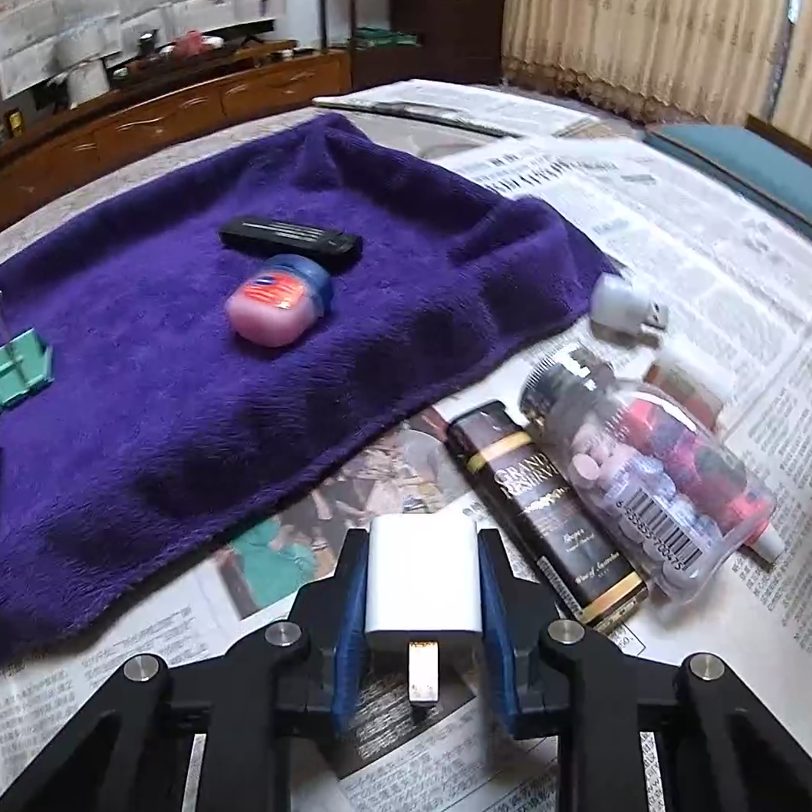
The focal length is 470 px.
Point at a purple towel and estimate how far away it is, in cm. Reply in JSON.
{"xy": [161, 367], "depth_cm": 17.1}
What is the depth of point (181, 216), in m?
0.245
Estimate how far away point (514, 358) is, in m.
0.183
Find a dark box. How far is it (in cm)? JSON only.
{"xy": [544, 514], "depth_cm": 13.0}
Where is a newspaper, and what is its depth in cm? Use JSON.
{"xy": [774, 321], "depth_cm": 21.3}
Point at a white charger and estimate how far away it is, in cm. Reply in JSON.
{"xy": [422, 583], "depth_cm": 9.8}
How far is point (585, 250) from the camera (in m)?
0.210
